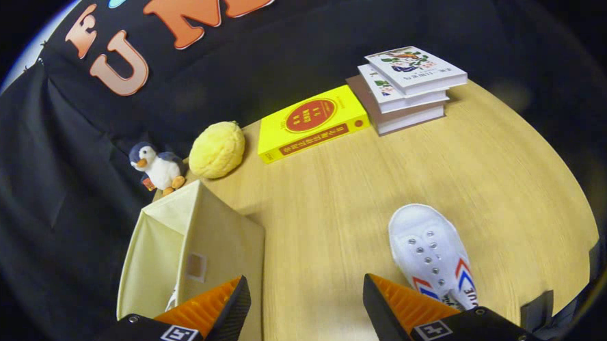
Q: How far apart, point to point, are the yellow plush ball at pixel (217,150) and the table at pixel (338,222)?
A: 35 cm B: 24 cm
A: A
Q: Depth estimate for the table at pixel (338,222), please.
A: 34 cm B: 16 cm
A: A
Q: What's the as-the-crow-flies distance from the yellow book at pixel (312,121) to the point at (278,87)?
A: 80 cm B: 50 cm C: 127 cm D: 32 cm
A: D
